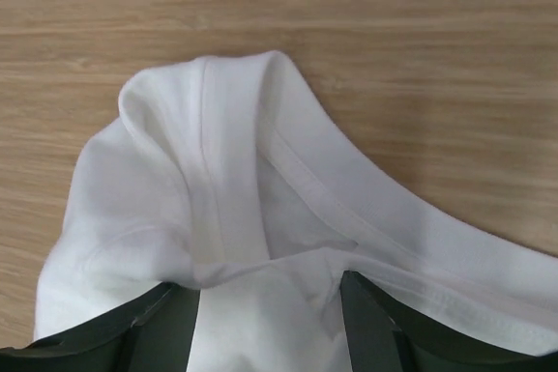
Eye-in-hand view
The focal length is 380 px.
The white t-shirt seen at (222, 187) lies roughly 4.0 cm from the fingertips.
